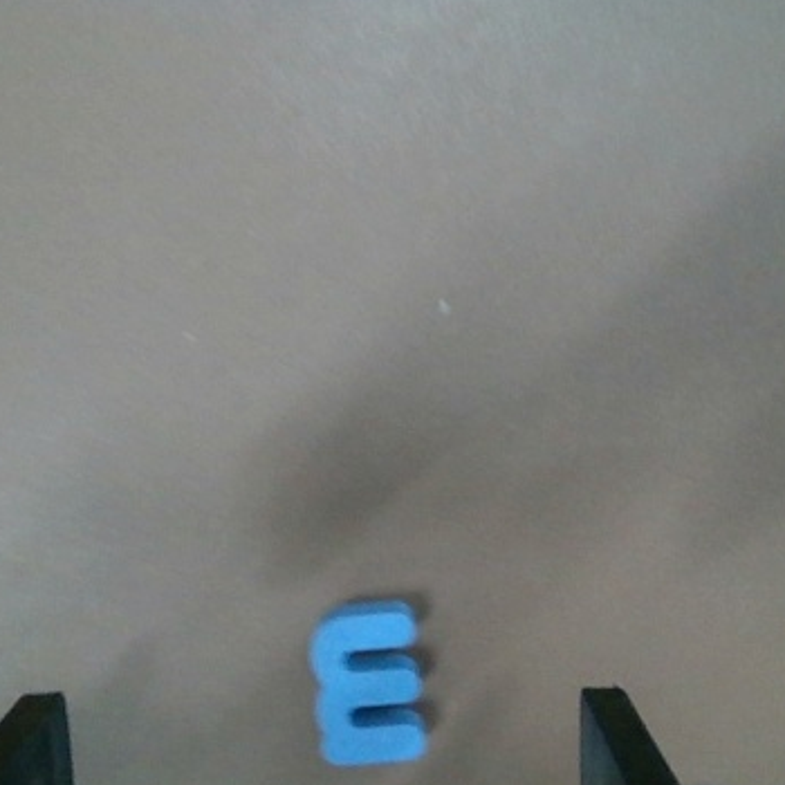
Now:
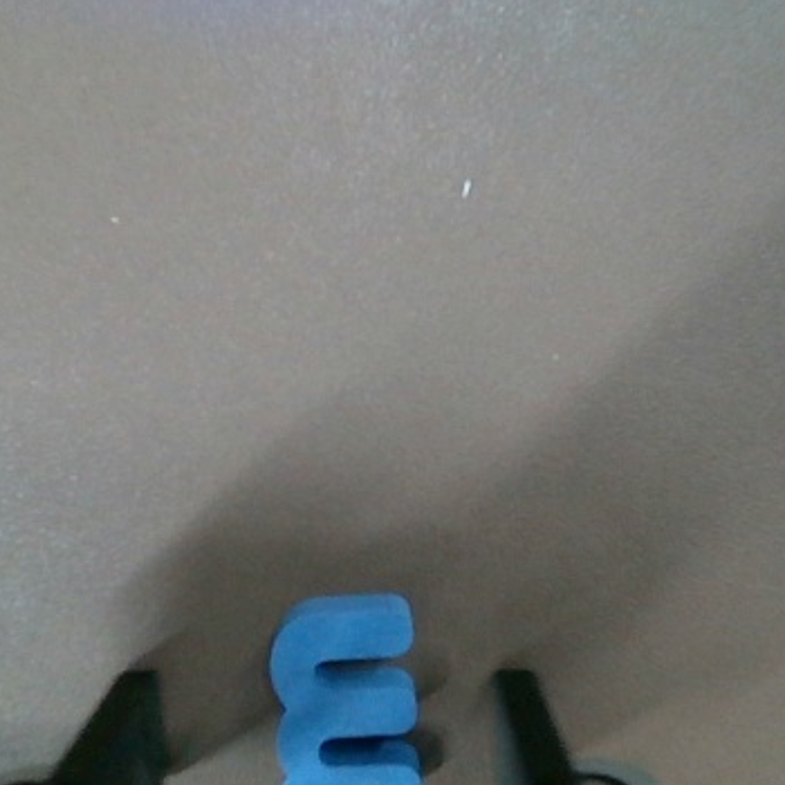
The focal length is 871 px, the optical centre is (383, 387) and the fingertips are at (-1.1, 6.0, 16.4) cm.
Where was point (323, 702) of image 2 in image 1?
[350, 681]
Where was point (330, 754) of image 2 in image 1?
[357, 719]
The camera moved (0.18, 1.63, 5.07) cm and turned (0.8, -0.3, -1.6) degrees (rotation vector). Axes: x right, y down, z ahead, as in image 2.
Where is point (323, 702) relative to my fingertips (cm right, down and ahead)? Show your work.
Match in image 1: (350, 681)
Lens distortion: small
Corrected for the turn = (350, 681) rotated by (-0.8, 0.3, 1.6) degrees = (346, 694)
Disparity in x = 346 - 323 = 23 px
Pixels from centre = 346 - 383 = -37 px
Depth = (focal length * move right - pixels from centre * move ahead) / disparity = (871 * 0.18 - (-37) * 5.07) / 23 = (156.78 - (-187.59)) / 23 = 344.37 / 23 = 15.0 cm
Right of the camera = (x - centre x) * depth / focal length = (323 - 383) * 15.0 / 871 = -1.0 cm
Down from the camera = (y - centre y) * depth / focal length = (702 - 387) * 15.0 / 871 = 5.4 cm
Offset = (right, down, depth) - fingertips = (-1.0, 5.4, 15.0) - (-1.1, 6.0, 16.4) = (0.1, -0.6, -1.4) cm
If I closed now, would that point be between the fingertips? yes
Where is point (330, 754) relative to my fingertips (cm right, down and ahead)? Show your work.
Match in image 1: (357, 719)
Lens distortion: small
Corrected for the turn = (357, 719) rotated by (-0.8, 0.3, 1.6) degrees = (352, 732)
Disparity in x = 352 - 330 = 22 px
Pixels from centre = 352 - 383 = -31 px
Depth = (focal length * move right - pixels from centre * move ahead) / disparity = (871 * 0.18 - (-31) * 5.07) / 22 = (156.78 - (-157.17)) / 22 = 313.95 / 22 = 14.3 cm
Right of the camera = (x - centre x) * depth / focal length = (330 - 383) * 14.3 / 871 = -0.9 cm
Down from the camera = (y - centre y) * depth / focal length = (754 - 387) * 14.3 / 871 = 6.0 cm
Offset = (right, down, depth) - fingertips = (-0.9, 6.0, 14.3) - (-1.1, 6.0, 16.4) = (0.2, 0.0, -2.1) cm
If I closed now, would that point be between the fingertips? yes
